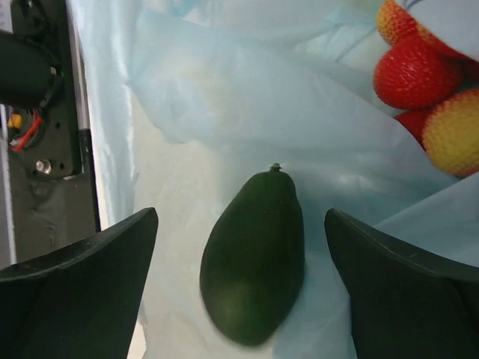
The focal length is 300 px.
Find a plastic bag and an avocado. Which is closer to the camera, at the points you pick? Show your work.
Plastic bag: at (242, 87), depth ≈ 21.9 cm
Avocado: at (251, 273), depth ≈ 11.2 cm
Compare the depths: 11.2 < 21.9
Closer: avocado
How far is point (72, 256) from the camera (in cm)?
7.9
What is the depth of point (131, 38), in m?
0.267
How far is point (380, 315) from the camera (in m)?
0.091
